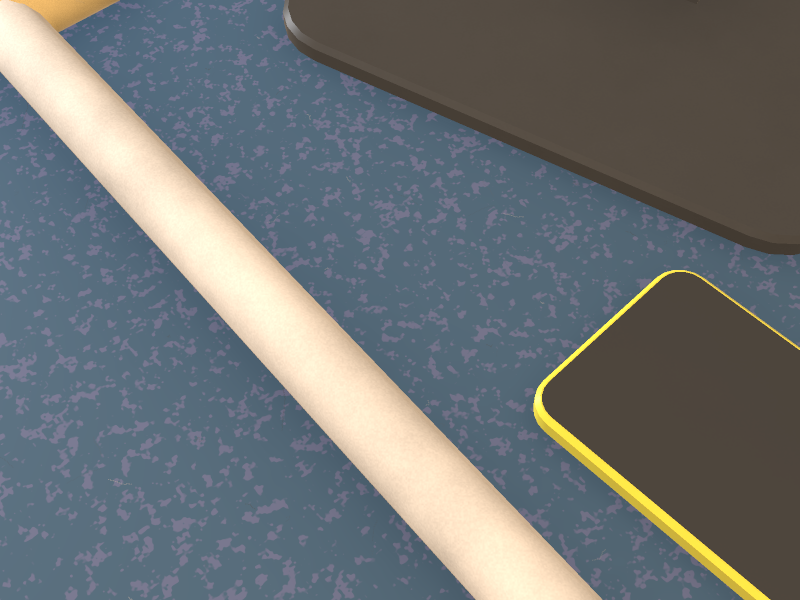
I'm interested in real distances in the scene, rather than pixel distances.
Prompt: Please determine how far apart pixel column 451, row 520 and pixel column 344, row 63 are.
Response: About 19.1 centimetres

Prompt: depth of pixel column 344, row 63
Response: About 45.6 centimetres

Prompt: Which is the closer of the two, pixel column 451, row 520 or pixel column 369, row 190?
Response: Pixel column 451, row 520

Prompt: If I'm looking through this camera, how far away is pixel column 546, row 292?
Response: About 40.8 centimetres

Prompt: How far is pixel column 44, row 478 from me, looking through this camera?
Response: About 37.1 centimetres

